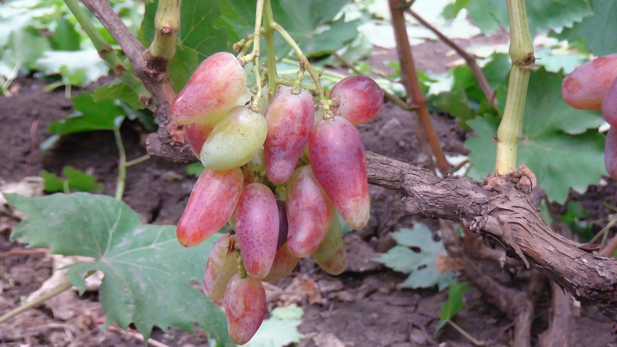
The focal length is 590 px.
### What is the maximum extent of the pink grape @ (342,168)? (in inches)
close to 1.3 inches

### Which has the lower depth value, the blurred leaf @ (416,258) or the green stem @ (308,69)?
Looks like the green stem.

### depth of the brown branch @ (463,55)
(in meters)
The brown branch @ (463,55) sits about 0.320 meters away.

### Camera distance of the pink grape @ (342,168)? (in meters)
Roughly 0.169 meters from the viewpoint.

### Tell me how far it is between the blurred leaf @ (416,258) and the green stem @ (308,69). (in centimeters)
Looks like 18.7 centimeters.

